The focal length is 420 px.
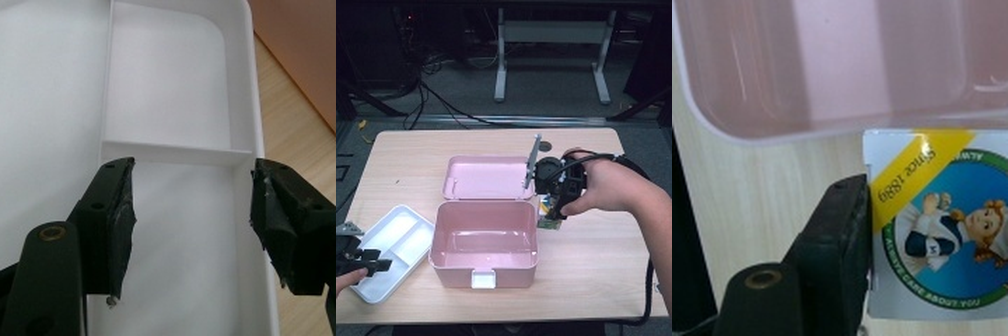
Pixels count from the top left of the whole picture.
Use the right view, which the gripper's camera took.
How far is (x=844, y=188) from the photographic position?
0.096 m

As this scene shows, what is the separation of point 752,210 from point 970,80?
7.29 inches

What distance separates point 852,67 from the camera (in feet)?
0.986

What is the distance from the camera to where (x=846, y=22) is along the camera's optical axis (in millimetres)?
297

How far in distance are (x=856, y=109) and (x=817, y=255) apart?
0.239m

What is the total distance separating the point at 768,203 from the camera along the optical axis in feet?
1.037

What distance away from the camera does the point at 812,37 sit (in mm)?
299

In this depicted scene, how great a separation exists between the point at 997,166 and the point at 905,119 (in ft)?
0.712

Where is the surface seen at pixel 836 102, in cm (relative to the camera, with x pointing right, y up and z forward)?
(-0.1, 4.7, 30.4)

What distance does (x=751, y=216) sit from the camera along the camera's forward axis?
318 millimetres

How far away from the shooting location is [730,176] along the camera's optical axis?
1.034 ft

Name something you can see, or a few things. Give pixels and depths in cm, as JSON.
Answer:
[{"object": "box", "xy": [862, 39], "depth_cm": 29.8}, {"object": "small white packet", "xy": [957, 237], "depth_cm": 9.1}]

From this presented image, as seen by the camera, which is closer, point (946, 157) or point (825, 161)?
point (946, 157)

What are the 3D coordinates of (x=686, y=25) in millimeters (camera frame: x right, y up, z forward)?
(-99, 94, 302)

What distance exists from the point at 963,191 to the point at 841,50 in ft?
0.749

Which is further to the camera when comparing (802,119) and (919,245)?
(802,119)

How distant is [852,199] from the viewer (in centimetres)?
8.9

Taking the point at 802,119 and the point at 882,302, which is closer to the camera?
the point at 882,302
